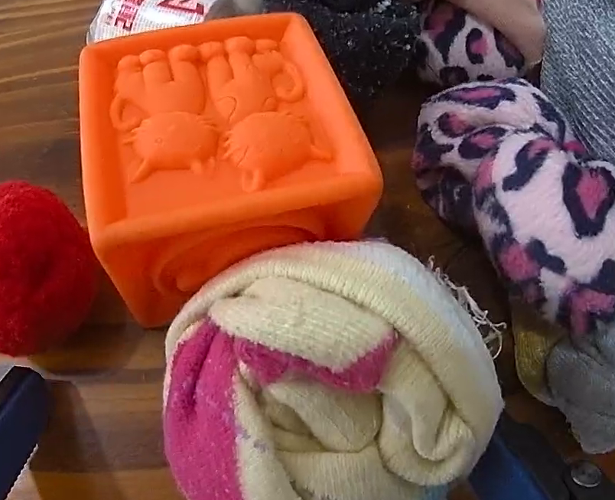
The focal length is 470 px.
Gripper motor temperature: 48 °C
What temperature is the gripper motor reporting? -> 48 °C
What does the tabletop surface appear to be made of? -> It appears to be made of brown wood.
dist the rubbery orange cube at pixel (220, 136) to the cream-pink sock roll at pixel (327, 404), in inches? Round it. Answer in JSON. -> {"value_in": 2}
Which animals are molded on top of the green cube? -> The cube is actually orange, and the figures on top look like two cats.
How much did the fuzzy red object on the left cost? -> Can't tell from the photo.
